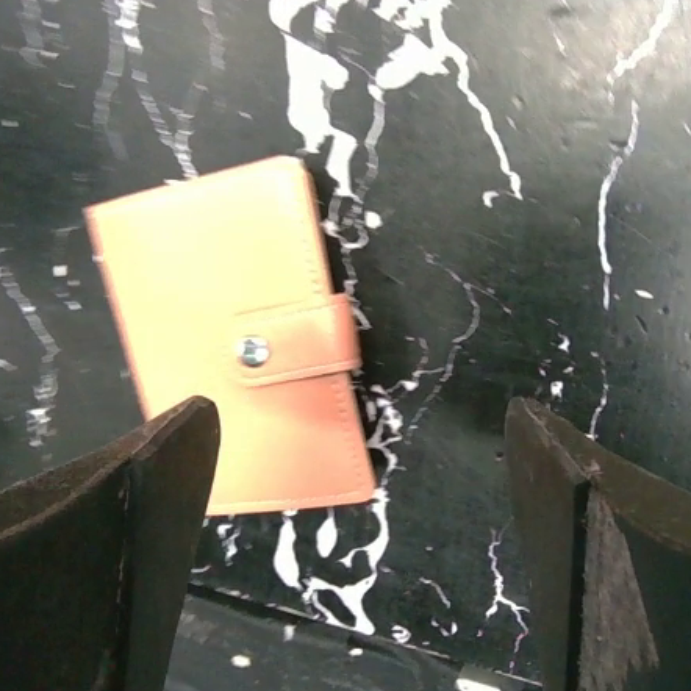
Q1. fingers to the card holder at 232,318 how far
A) 44 millimeters
B) 70 millimeters
C) 110 millimeters
A1. B

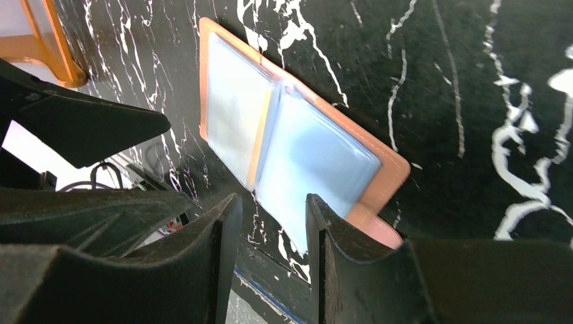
Q2. fingers to the card holder at 293,148 how far
A) 37 millimeters
B) 19 millimeters
A2. A

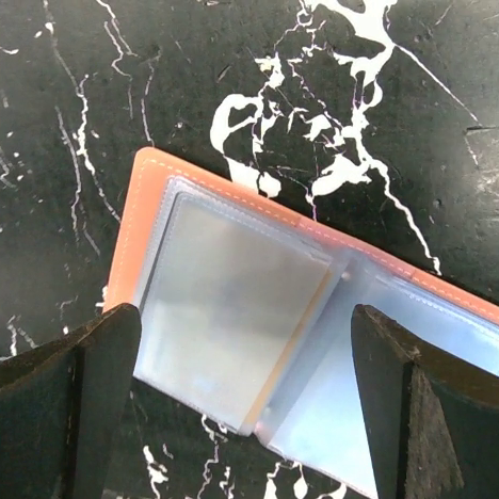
Q3. fingers to the card holder at 244,279 how far
I need it in mm. No need to be exact.
A3. 22 millimeters

